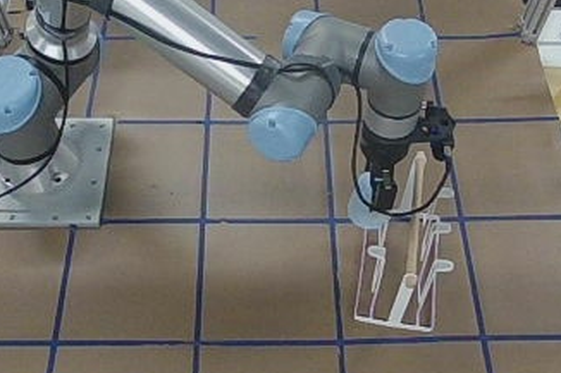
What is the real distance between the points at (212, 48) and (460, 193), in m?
0.651
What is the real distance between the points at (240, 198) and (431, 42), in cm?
52.1
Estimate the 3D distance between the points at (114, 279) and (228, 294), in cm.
20.4
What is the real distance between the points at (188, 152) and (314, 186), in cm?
26.0
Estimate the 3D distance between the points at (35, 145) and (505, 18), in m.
1.061
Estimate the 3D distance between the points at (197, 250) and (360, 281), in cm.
29.7
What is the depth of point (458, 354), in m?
1.048
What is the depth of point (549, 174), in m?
1.225
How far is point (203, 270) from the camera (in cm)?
112.8
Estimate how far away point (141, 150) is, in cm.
126.3
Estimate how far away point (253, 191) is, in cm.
121.4
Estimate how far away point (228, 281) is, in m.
1.119
